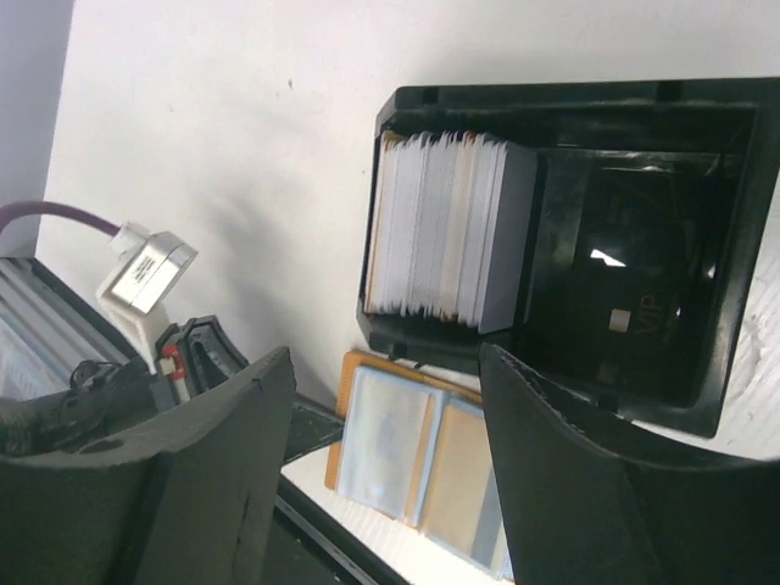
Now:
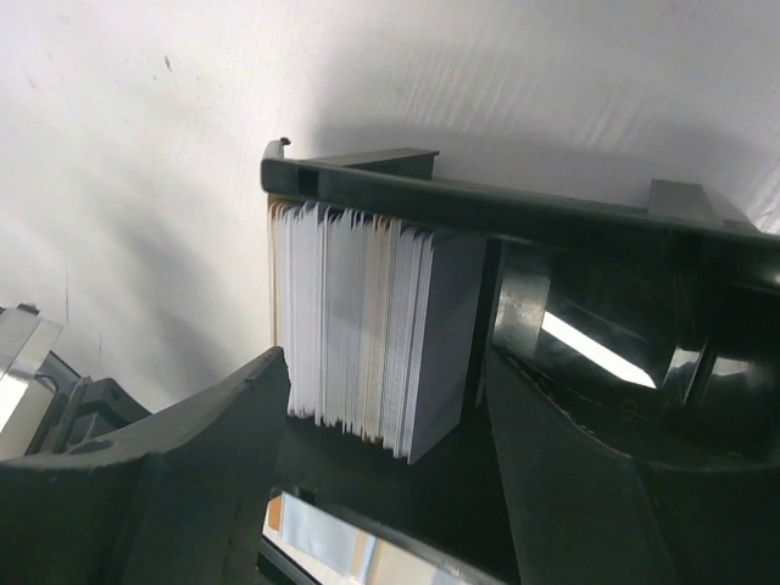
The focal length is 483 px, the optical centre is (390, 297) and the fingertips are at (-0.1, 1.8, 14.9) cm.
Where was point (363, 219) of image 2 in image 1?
[456, 139]
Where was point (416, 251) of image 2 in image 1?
[493, 154]
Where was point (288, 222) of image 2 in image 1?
[397, 151]
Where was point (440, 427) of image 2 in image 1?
[501, 318]
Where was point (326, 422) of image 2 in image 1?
[410, 310]
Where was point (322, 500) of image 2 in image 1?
[414, 350]
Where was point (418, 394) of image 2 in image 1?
[489, 276]
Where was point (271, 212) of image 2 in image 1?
[384, 147]
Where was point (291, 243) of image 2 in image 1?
[398, 166]
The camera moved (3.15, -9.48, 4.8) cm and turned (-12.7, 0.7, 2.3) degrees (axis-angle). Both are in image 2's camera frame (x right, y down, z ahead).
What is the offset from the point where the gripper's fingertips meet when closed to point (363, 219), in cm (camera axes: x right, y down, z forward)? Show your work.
Same point in image 1: (456, 139)
Lens distortion: small
Corrected for the turn = (456, 139) rotated by (12.7, -0.7, -2.3) degrees = (447, 7)
Disparity in y = 7 - 219 = -212 px
Pixels from centre = 7 - 297 = -290 px
Depth = (focal length * move down - pixels from centre * move ahead) / disparity = (483 * (-9.48) - (-290) * 4.8) / (-212) = (-4578.84 - (-1392)) / (-212) = -3186.84 / (-212) = 15.0 cm
Right of the camera = (x - centre x) * depth / focal length = (363 - 390) * 15.0 / 483 = -0.8 cm
Down from the camera = (y - centre y) * depth / focal length = (219 - 297) * 15.0 / 483 = -2.4 cm
From the fingertips = (right, down, depth) - fingertips = (-0.8, -2.4, 15.0) - (-0.1, 1.8, 14.9) = (-0.7, -4.2, 0.1) cm
Is that point where the fingertips would close? no
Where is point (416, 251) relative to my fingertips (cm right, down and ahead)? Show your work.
Same point in image 1: (493, 154)
Lens distortion: small
Corrected for the turn = (493, 154) rotated by (12.7, -0.7, -2.3) degrees = (488, 23)
Disparity in y = 23 - 251 = -228 px
Pixels from centre = 23 - 297 = -274 px
Depth = (focal length * move down - pixels from centre * move ahead) / disparity = (483 * (-9.48) - (-274) * 4.8) / (-228) = (-4578.84 - (-1315.2)) / (-228) = -3263.64 / (-228) = 14.3 cm
Right of the camera = (x - centre x) * depth / focal length = (416 - 390) * 14.3 / 483 = 0.8 cm
Down from the camera = (y - centre y) * depth / focal length = (251 - 297) * 14.3 / 483 = -1.4 cm
From the fingertips = (right, down, depth) - fingertips = (0.8, -1.4, 14.3) - (-0.1, 1.8, 14.9) = (0.9, -3.2, -0.6) cm
Is that point where the fingertips would close? no
